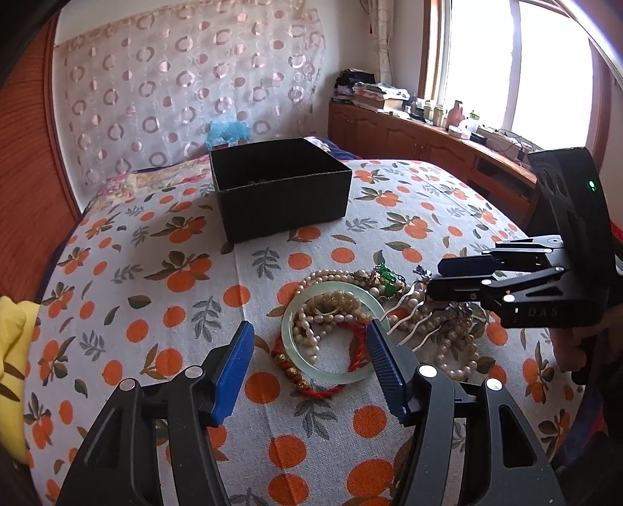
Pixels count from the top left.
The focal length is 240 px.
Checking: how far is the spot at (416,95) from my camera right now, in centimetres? 148.6 centimeters
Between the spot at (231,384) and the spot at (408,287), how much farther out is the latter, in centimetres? 10.5 centimeters
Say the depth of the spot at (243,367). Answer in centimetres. 9.7 centimeters
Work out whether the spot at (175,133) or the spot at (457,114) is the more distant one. The spot at (175,133)
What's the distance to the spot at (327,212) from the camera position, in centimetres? 23.9 centimeters
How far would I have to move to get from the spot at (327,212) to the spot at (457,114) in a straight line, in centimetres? 160.0 centimeters
